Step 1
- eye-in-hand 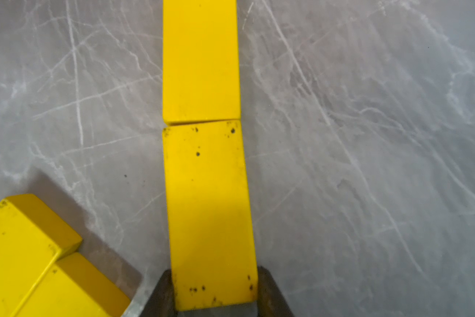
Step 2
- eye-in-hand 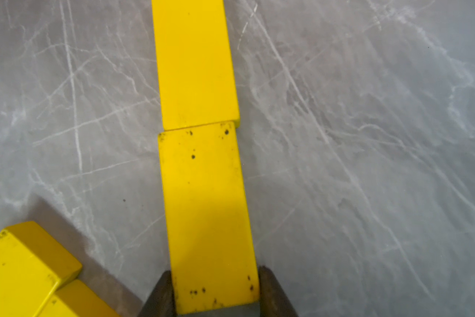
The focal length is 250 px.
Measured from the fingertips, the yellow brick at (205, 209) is 3 centimetres away.
